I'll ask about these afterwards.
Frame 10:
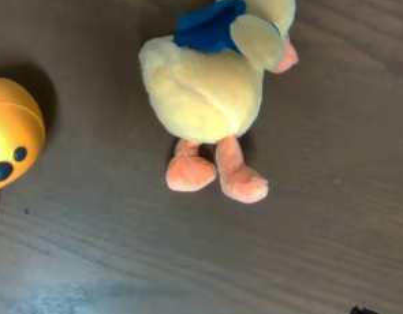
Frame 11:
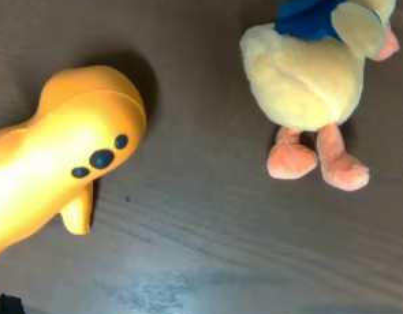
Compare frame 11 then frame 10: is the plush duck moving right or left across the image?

Left

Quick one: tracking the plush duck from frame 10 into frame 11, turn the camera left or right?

Right

